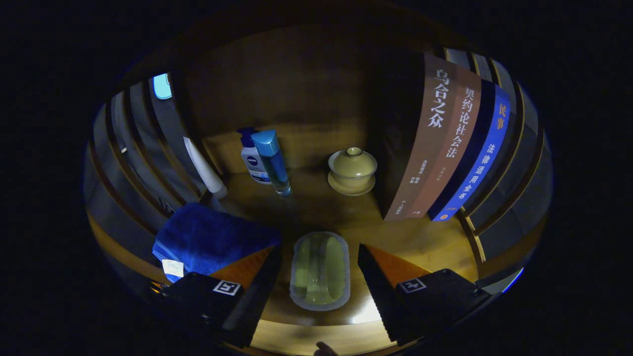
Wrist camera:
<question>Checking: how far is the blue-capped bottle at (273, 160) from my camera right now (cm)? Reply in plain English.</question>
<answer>It's roughly 23.6 cm from the lens.</answer>
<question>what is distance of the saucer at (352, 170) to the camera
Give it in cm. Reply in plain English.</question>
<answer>It's about 24.7 cm away.</answer>
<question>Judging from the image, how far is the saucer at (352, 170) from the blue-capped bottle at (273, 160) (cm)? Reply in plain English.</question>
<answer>My estimate is 12.3 cm.</answer>
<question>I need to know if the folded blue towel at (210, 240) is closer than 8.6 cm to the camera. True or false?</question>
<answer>false</answer>
